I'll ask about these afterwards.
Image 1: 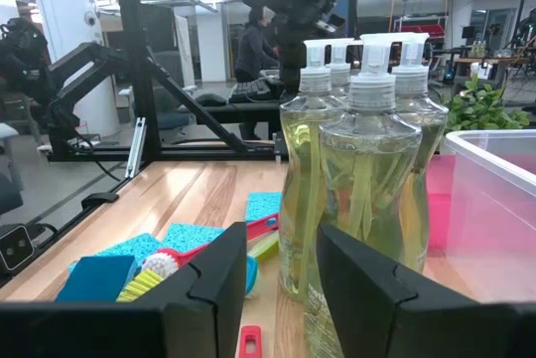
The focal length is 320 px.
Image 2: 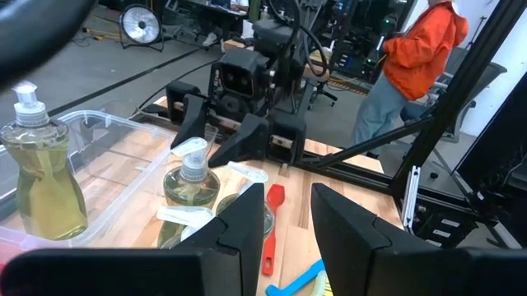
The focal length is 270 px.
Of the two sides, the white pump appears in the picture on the left.
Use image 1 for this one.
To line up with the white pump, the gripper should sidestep right.
